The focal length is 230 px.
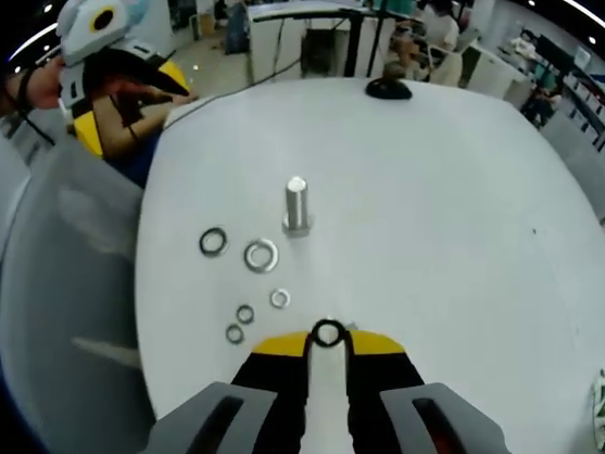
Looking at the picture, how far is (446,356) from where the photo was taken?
16.9 cm

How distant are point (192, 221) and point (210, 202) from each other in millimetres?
32

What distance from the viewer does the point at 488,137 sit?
1.191 feet

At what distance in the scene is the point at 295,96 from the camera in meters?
0.400

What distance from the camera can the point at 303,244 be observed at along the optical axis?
238 mm

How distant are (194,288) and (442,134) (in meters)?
0.460

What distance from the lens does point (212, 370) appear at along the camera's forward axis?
0.172 m

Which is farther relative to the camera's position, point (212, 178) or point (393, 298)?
point (212, 178)

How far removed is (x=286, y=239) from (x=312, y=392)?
15.4 centimetres

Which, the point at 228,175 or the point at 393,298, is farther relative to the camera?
the point at 228,175

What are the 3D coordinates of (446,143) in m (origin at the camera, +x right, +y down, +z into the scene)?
(0.254, -0.151, 0.333)

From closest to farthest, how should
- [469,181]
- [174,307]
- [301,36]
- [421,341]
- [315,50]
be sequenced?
[421,341] → [174,307] → [469,181] → [301,36] → [315,50]

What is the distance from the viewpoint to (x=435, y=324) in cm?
18.8

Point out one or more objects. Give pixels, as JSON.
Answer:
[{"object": "small washer", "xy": [316, 336]}]

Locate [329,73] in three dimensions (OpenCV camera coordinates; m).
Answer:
(0.238, -1.517, 1.900)

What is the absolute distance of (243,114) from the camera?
0.369 m

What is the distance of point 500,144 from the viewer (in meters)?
0.354

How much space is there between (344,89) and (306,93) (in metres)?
0.085
